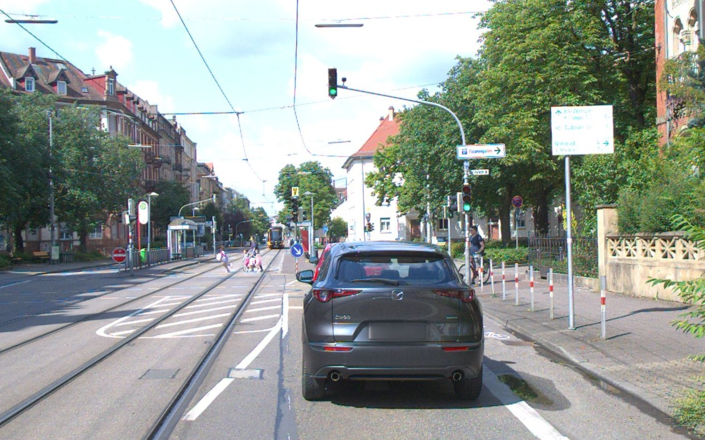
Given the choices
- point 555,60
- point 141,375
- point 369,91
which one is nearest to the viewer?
point 141,375

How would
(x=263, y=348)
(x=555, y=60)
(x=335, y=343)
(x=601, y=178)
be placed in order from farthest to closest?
(x=555, y=60) > (x=601, y=178) > (x=263, y=348) > (x=335, y=343)

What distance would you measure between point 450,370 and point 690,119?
7.71 m

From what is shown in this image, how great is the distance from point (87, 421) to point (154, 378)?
7.13ft

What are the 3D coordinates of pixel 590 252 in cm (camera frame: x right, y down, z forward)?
(657, 86, 2245)

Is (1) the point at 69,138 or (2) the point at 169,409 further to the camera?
(1) the point at 69,138

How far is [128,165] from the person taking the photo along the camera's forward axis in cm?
7093

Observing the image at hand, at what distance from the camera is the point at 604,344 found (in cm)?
1143

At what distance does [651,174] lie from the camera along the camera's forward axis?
2007cm

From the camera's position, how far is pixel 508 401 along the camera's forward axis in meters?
8.01

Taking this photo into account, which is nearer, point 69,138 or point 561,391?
point 561,391

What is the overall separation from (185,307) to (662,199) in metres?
11.1

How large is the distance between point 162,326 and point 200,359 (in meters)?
4.51

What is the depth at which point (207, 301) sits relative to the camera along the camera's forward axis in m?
20.7

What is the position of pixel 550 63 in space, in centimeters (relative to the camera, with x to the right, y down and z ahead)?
(737, -554, 3042)

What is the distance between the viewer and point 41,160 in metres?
51.4

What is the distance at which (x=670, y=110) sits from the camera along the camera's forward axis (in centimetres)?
2511

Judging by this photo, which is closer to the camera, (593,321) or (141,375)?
(141,375)

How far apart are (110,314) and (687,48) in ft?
68.3

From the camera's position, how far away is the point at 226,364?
1020 cm

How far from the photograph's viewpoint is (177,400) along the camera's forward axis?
25.5ft

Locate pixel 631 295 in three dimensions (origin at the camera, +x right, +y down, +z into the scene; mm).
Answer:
(6331, 1630, 18407)

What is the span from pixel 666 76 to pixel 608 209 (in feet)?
23.5
